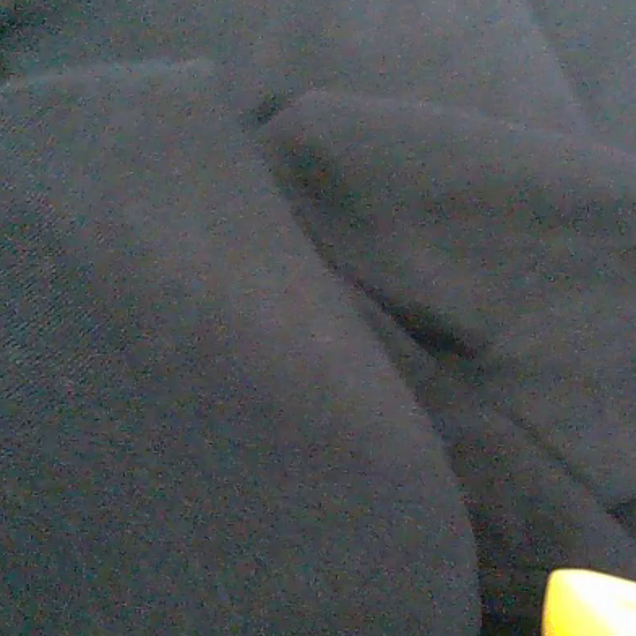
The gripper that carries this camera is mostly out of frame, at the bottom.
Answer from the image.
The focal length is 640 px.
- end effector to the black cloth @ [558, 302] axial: 10 centimetres
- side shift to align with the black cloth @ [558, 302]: right by 6 centimetres
